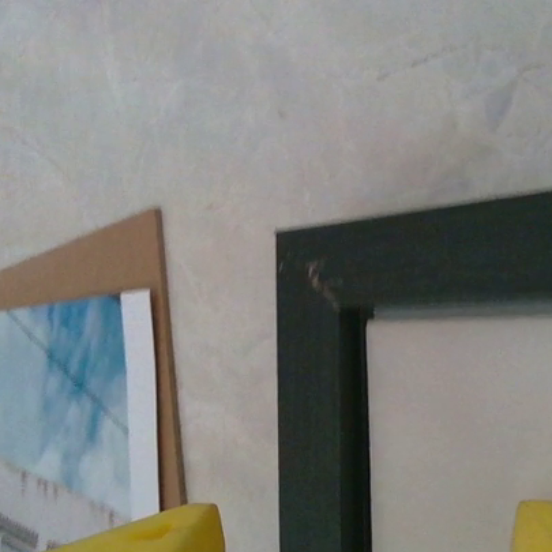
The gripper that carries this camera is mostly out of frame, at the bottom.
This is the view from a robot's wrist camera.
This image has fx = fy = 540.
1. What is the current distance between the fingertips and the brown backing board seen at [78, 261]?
6.8 inches
